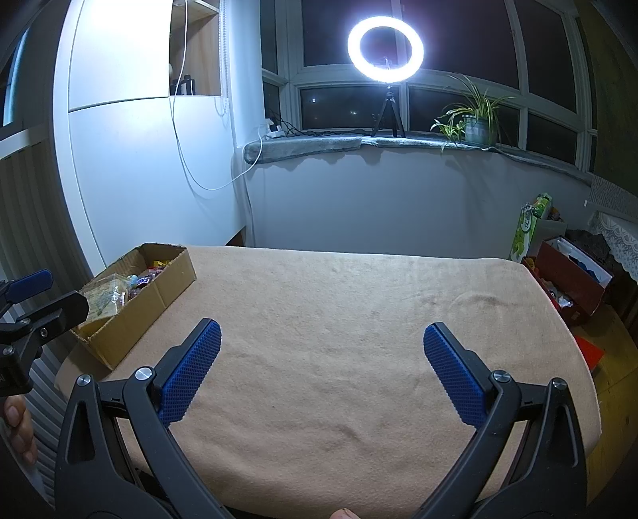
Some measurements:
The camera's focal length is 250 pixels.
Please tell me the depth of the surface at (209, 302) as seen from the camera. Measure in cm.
36.7
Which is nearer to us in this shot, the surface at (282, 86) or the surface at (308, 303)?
surface at (308, 303)
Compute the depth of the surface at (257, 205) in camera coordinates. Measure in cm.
92.3
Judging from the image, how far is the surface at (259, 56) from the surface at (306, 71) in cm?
47.6
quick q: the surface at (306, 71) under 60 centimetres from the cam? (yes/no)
no
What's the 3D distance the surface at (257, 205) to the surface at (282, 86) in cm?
92.1
